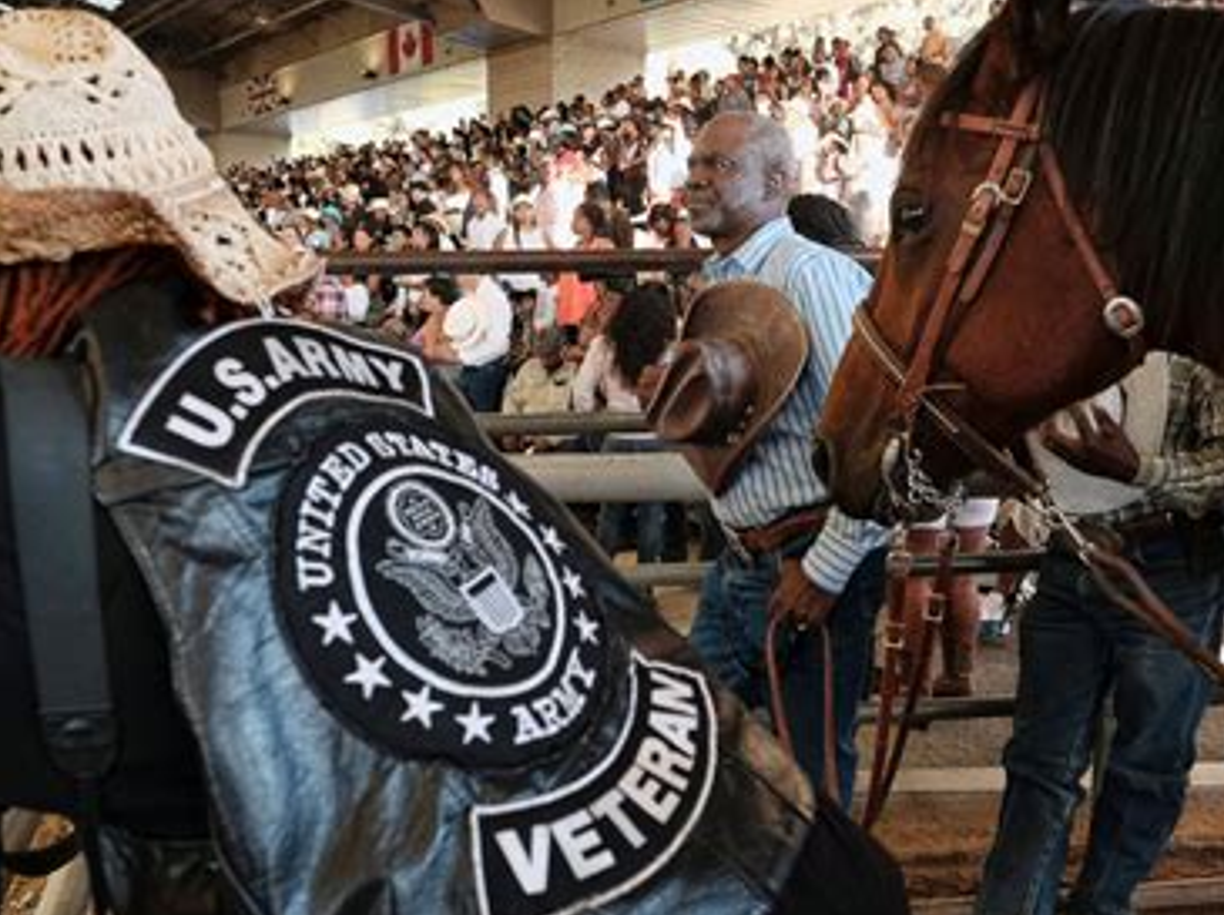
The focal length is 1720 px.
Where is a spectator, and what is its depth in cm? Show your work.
Pixel: (779, 477)
Endpoints: (752, 115), (826, 792)
Size in the image = √((826 - 752)² + (792 - 115)²) = 681 px
Physical size ≈ 119.5 cm
Distance = focal length × physical size / size in the image = 1720 × 119.5 / 681 = 301.8 cm
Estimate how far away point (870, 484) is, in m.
2.506
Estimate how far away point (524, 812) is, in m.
1.586
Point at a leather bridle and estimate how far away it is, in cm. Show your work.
Pixel: (970, 283)
Endpoints: (893, 497), (1041, 78)
Size in the image = √((1041 - 893)² + (497 - 78)²) = 444 px
Physical size ≈ 58.9 cm
Distance = focal length × physical size / size in the image = 1720 × 58.9 / 444 = 228.2 cm
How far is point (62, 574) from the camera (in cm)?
155.9
